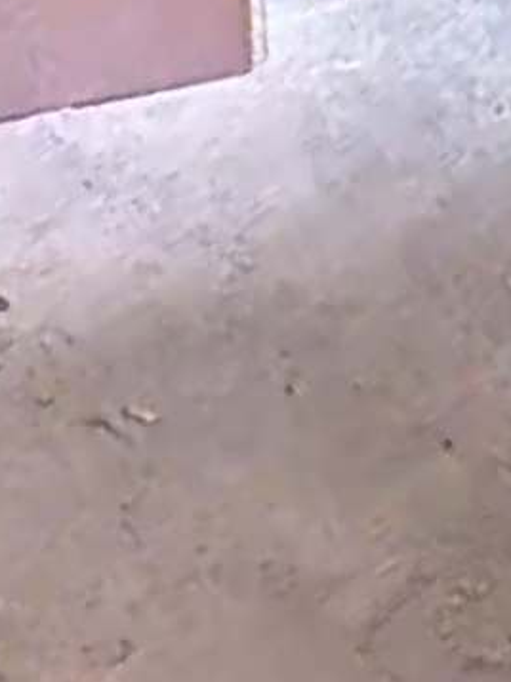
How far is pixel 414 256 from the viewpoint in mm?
1367

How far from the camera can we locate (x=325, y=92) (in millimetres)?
1472

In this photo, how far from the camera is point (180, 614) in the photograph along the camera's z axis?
3.697ft

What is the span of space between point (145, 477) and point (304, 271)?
288 mm

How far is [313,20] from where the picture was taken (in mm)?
1499

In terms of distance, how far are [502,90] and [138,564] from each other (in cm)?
66.4

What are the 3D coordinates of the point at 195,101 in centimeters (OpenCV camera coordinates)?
(-6.9, -27.1, 152.0)

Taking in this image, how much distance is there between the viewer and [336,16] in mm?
1515

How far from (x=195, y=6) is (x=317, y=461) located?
21.24 inches

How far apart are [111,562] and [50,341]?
0.26m

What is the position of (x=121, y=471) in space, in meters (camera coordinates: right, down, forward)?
(-0.122, 0.119, 1.198)

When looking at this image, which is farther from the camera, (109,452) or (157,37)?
(157,37)

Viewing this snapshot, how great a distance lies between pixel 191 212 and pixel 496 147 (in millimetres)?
326

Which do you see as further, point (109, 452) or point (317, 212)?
point (317, 212)

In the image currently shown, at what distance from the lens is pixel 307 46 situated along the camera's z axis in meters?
1.49

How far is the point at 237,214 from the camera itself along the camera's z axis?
139.9cm

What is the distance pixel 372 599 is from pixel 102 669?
0.24 metres

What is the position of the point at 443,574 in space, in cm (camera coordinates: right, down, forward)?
(16.1, 20.1, 115.2)

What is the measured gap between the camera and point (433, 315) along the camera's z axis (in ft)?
4.35

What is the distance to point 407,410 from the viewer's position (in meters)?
1.26
